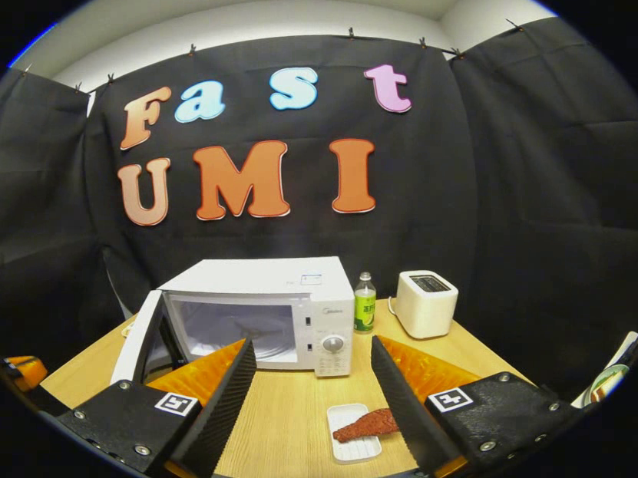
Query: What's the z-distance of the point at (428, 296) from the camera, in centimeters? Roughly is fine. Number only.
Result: 59
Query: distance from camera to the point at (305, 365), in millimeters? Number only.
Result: 499
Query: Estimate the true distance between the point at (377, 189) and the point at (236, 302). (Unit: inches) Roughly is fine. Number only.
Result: 28
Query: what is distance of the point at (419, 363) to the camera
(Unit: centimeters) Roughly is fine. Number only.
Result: 11
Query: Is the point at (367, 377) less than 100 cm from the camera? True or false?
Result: true
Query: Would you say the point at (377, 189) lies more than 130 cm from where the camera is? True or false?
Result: false
